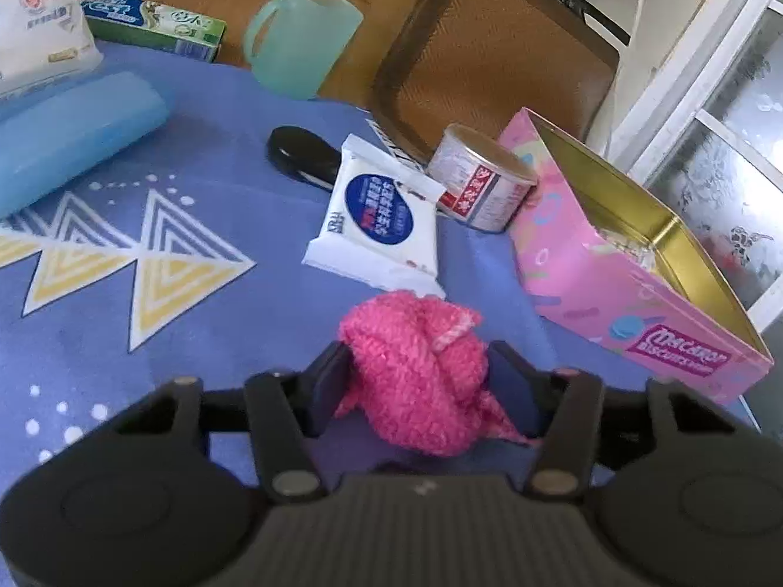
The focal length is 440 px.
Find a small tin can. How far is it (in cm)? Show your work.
Position in the image: (482, 178)
Endpoints: (433, 155), (519, 206)
Span in pixels = √((519 - 433)² + (206 - 155)²) = 100 px
Physical span ≈ 7.9 cm
Distance = focal length × physical span / span in pixels = 440 × 7.9 / 100 = 34.8 cm
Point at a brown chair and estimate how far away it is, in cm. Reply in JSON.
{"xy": [497, 52], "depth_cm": 50.5}
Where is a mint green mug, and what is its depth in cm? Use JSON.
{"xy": [301, 40], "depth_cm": 35.3}
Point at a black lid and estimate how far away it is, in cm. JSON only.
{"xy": [299, 153], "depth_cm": 26.6}
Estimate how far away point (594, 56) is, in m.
0.562
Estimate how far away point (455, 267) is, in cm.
28.1
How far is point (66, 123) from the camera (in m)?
0.148
